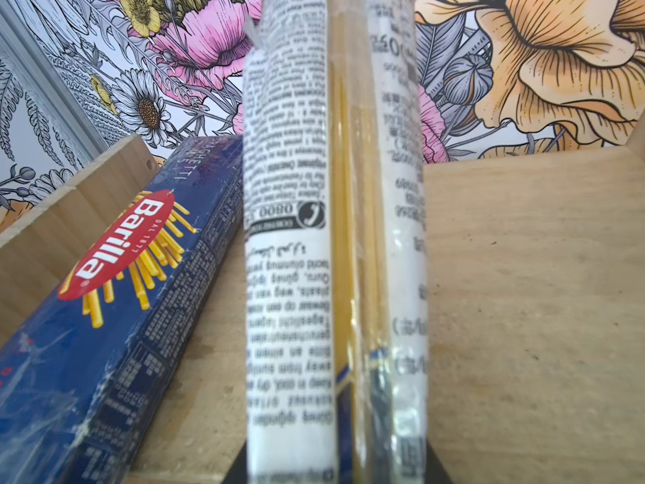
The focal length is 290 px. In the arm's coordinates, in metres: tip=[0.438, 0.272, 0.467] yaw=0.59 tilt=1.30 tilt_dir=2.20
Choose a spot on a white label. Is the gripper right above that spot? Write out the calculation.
White label: pixel (293, 432)
Spot straight below the gripper: (343, 442)
Offset right in the picture ≈ -0.001 m
Offset up in the picture ≈ -0.017 m, after correcting for the viewing angle (in raw pixels, the point is above the landing spot)
Picture right, in the arm's axes = (cos(yaw), sin(yaw)) = (cos(0.59), sin(0.59)) = (0.831, 0.556)
Picture up, in the arm's axes = (-sin(yaw), cos(yaw)) = (-0.556, 0.831)
Move = offset right × picture right + offset up × picture up = -0.001 × (0.831, 0.556) + (-0.017) × (-0.556, 0.831) = (0.009, -0.015) m
New position = tip + move = (0.438, 0.272) + (0.009, -0.015) = (0.447, 0.257) m
Distance to move = √(0.009² + (-0.015)²) = 0.017 m
Lined up (within 0.02 m)? 0.017 < 0.02, so yes
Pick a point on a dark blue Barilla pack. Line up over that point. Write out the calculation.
Dark blue Barilla pack: pixel (46, 423)
Spot straight below the gripper: (343, 442)
Offset right in the picture ≈ -0.093 m
Offset up in the picture ≈ 0.000 m
Picture right, in the arm's axes = (cos(yaw), sin(yaw)) = (cos(0.59), sin(0.59)) = (0.831, 0.556)
Picture up, in the arm's axes = (-sin(yaw), cos(yaw)) = (-0.556, 0.831)
Move = offset right × picture right + offset up × picture up = -0.093 × (0.831, 0.556) + 0.000 × (-0.556, 0.831) = (-0.077, -0.052) m
New position = tip + move = (0.438, 0.272) + (-0.077, -0.052) = (0.361, 0.220) m
Distance to move = √((-0.077)² + (-0.052)²) = 0.093 m
Lined up before moving (within 0.02 m)? 0.093 ≥ 0.02, so no
